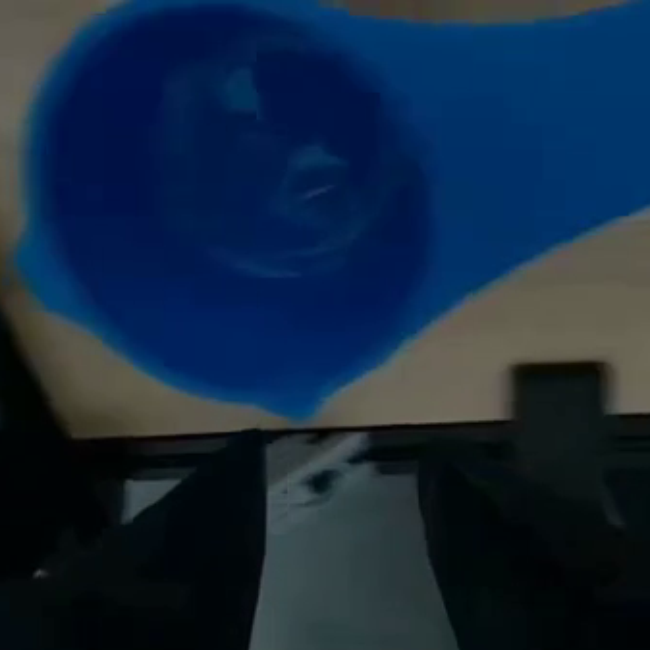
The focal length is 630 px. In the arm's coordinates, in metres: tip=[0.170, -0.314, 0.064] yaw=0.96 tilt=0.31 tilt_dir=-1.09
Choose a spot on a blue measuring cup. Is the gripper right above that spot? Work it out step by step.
Blue measuring cup: at (251, 201)
Going straight down, the gripper lands at: (370, 261)
Gap right in the picture ≈ -0.031 m
Gap up in the picture ≈ 0.017 m
Picture right, in the arm's axes = (cos(yaw), sin(yaw)) = (cos(0.96), sin(0.96)) = (0.574, 0.819)
Picture up, in the arm's axes = (-sin(yaw), cos(yaw)) = (-0.819, 0.574)
Move = gap right · picture right + gap up · picture up = -0.031 · (0.574, 0.819) + 0.017 · (-0.819, 0.574) = (-0.032, -0.016) m
Goal = tip + move = (0.170, -0.314) + (-0.032, -0.016) = (0.138, -0.330) m
Length of the move = √((-0.032)² + (-0.016)²) = 0.036 m
Lined up (within 0.02 m)? 0.036 ≥ 0.02, so no
